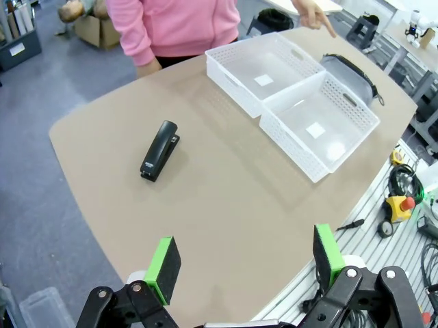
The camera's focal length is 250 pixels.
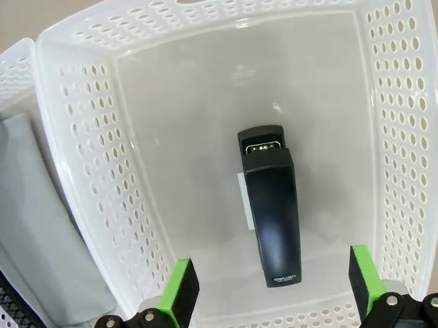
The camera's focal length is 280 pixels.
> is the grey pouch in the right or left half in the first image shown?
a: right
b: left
a: right
